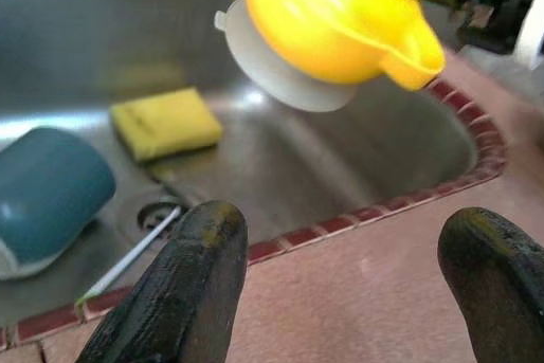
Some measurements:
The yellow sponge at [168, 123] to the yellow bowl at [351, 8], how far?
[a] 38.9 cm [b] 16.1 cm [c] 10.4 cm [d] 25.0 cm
d
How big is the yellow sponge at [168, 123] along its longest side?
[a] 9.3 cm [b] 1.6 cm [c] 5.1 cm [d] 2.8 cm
a
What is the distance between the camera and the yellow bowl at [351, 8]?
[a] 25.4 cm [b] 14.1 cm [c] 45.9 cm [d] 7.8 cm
a
